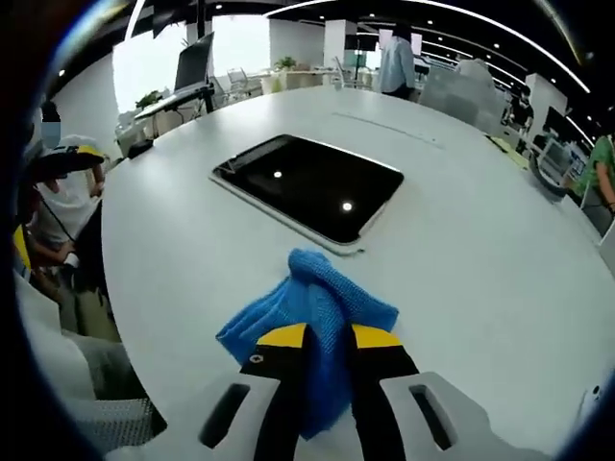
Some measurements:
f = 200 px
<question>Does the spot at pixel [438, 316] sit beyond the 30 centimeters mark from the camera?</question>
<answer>No.</answer>
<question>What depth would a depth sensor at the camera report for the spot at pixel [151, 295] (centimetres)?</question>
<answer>Roughly 13.3 centimeters.</answer>
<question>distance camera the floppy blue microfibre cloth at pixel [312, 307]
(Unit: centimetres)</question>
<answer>Roughly 11.8 centimeters.</answer>
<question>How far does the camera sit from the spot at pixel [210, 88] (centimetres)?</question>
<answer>Roughly 62.3 centimeters.</answer>
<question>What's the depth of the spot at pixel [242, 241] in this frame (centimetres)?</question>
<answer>Roughly 17.8 centimeters.</answer>
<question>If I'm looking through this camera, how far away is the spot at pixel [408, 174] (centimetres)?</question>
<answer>Roughly 26.4 centimeters.</answer>
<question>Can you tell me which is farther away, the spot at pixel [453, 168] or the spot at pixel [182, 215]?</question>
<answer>The spot at pixel [453, 168].</answer>
